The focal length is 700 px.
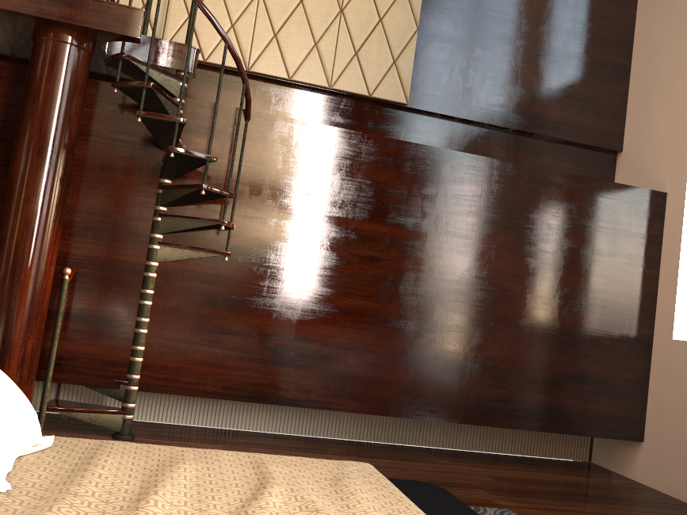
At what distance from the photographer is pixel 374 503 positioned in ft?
6.71

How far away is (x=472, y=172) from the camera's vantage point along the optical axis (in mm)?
4706

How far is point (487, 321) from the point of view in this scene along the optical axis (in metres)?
4.69

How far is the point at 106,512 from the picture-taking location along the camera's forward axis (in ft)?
5.44

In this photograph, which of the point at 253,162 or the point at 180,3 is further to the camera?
the point at 180,3

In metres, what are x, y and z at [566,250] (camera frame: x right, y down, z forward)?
(1.54, -0.05, 4.85)

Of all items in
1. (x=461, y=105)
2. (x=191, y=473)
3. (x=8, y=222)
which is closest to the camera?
(x=191, y=473)

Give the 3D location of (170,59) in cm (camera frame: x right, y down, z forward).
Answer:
(-104, -119, 421)

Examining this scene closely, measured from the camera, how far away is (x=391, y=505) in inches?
80.8

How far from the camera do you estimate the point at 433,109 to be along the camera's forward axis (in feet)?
17.4

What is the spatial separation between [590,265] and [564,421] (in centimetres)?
109

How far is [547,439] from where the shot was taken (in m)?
5.40

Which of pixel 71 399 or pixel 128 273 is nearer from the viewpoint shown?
pixel 128 273

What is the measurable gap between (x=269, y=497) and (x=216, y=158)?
2.46 meters

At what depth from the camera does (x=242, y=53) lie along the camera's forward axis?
495 cm

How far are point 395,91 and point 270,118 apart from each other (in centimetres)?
121

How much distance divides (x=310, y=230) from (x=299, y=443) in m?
1.43

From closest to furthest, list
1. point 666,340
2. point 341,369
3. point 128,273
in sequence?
point 128,273, point 341,369, point 666,340

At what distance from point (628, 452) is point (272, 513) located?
13.3ft

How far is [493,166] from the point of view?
187 inches

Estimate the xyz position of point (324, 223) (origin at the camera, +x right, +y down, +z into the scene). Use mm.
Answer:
(-121, -214, 4458)

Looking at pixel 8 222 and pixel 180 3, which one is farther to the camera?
pixel 180 3

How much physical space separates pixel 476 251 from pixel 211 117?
1.93 meters
